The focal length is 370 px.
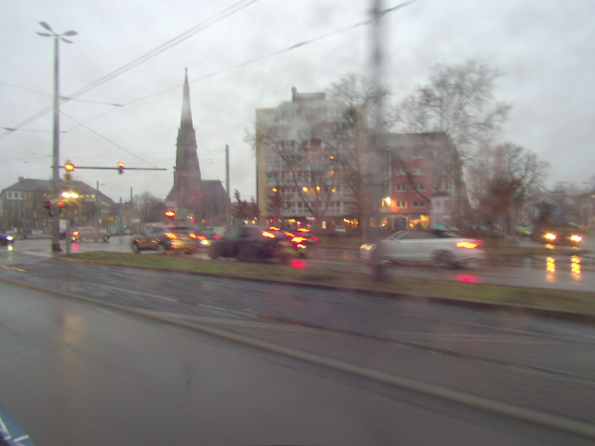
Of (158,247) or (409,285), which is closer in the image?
(409,285)

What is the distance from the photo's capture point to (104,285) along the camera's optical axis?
962 cm

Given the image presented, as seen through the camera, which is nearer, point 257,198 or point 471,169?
point 471,169

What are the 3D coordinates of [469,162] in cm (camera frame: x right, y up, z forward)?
(1920, 659, 4204)

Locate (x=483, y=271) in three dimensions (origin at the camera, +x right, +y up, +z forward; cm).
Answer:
(588, -151, 1196)

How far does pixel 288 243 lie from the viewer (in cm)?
1446

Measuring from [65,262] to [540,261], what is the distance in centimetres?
3428

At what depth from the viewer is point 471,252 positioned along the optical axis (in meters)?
12.8

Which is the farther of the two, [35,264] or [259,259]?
[35,264]

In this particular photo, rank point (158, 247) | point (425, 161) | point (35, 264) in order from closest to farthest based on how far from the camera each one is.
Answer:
point (35, 264), point (158, 247), point (425, 161)

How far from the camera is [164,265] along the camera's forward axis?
532 inches

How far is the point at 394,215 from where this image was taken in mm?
58179

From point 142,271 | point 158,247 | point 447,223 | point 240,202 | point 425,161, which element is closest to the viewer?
point 142,271

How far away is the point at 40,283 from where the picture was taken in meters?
9.95

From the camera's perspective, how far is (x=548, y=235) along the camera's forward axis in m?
32.8

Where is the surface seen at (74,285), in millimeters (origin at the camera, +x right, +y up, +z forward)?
(-5926, -1623, 9683)

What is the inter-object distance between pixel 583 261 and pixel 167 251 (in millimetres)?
31339

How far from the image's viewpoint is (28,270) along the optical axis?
13552mm

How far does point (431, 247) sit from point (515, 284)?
5.17 metres

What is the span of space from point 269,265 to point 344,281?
4.98 m

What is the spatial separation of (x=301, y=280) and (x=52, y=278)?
780 centimetres

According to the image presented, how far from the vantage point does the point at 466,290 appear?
25.3 feet

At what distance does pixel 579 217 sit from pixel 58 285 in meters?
35.3
